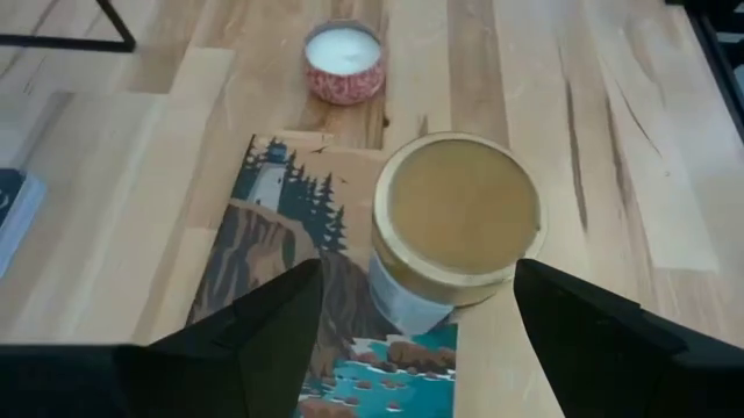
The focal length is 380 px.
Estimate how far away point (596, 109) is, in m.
0.300
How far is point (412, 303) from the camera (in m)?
0.144
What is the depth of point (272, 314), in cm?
7.2
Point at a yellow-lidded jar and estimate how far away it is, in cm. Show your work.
Pixel: (458, 225)
Edges: (403, 147), (485, 297)
Size in the image = √((485 - 403)² + (297 - 147)²) = 171 px
Actual size ≈ 5.7 cm
Depth = focal length · actual size / size in the image = 380 · 5.7 / 171 = 12.7 cm
